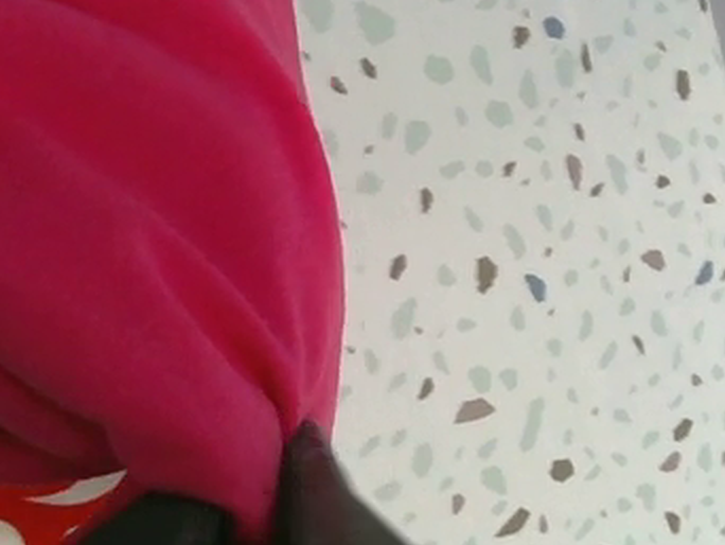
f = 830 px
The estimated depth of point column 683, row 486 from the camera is 55.3cm.
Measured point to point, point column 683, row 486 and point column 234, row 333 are 50.9cm apart.
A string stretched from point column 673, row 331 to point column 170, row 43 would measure 47.3cm.
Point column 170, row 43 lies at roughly 13.3cm from the camera.
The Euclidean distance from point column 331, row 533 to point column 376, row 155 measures 32.9cm.
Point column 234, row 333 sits 11.9cm from the camera.
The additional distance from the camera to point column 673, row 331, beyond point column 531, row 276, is 7.2cm.
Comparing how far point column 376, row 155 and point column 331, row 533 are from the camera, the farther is point column 376, row 155.
